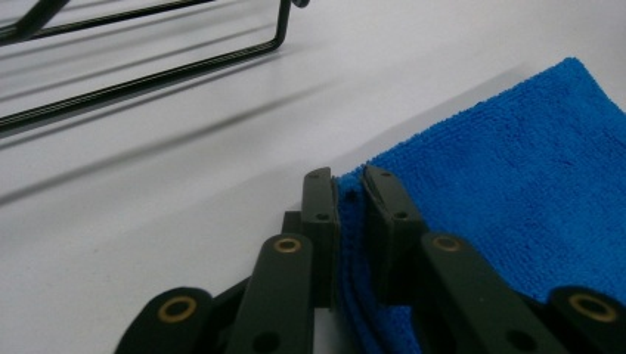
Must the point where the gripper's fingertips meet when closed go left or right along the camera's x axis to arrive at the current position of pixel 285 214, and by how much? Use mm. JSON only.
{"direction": "left", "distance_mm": 17}

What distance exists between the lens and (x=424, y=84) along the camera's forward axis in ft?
0.485

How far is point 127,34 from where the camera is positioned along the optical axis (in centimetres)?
13.1

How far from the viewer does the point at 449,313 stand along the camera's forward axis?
5.4 cm

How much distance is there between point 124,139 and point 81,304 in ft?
0.178

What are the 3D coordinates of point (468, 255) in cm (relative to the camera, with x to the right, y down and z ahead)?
(3.0, 1.5, 6.2)

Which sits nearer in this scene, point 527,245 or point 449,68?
point 527,245

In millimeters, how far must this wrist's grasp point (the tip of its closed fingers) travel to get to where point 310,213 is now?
41

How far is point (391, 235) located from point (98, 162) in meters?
0.099

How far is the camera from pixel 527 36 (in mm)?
175

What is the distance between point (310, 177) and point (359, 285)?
32 mm

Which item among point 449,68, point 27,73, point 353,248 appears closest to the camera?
point 353,248

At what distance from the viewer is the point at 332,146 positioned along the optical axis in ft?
0.414

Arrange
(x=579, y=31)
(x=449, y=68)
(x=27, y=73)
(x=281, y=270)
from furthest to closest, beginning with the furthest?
1. (x=579, y=31)
2. (x=449, y=68)
3. (x=27, y=73)
4. (x=281, y=270)

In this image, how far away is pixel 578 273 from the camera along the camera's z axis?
0.095 meters

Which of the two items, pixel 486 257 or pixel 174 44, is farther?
pixel 174 44

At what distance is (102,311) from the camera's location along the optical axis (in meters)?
0.091

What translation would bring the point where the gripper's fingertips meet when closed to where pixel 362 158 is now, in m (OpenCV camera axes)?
(0.010, -0.015, 0.013)

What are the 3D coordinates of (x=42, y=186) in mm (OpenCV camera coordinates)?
(-87, 3, 102)

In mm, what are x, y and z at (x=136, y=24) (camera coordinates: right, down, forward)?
(-74, -64, 134)

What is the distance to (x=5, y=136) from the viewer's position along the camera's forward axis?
0.348 feet

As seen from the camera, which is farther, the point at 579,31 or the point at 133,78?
the point at 579,31

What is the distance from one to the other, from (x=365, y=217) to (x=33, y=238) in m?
0.099

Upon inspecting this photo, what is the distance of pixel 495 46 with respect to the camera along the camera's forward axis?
167 millimetres

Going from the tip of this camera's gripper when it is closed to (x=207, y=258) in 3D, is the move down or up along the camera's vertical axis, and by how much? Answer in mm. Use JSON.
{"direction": "down", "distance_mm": 19}

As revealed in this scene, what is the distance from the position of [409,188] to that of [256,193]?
0.170 feet

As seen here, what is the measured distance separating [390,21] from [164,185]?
0.432ft
